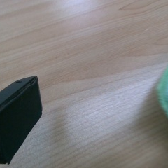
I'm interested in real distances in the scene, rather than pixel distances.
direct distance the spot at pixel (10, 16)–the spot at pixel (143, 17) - 140 mm.
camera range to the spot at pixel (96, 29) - 151 mm.
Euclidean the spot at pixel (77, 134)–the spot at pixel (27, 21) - 125 mm.
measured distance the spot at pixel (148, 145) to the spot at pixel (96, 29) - 115 mm.
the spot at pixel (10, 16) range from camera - 170 mm.
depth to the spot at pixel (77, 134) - 112 mm.
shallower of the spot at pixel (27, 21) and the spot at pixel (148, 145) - The spot at pixel (148, 145).
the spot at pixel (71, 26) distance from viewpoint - 156 mm.
